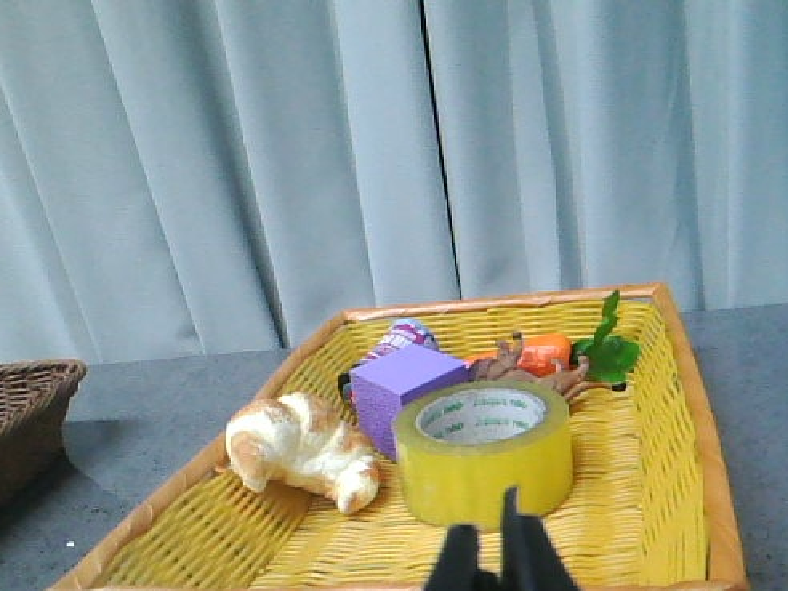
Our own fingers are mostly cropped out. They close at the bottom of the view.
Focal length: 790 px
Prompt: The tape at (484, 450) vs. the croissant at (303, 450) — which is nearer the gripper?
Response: The tape.

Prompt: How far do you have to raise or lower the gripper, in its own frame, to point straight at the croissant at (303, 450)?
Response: Down 15 centimetres.

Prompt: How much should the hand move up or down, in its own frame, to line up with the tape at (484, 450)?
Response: Down 13 centimetres.

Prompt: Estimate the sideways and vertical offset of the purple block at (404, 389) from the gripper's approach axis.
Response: Left 6 centimetres and down 13 centimetres.

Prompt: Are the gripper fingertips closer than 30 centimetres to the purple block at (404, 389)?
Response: Nope.

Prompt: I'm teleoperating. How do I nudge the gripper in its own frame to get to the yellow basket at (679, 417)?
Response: Right 11 centimetres, down 11 centimetres and forward 31 centimetres.

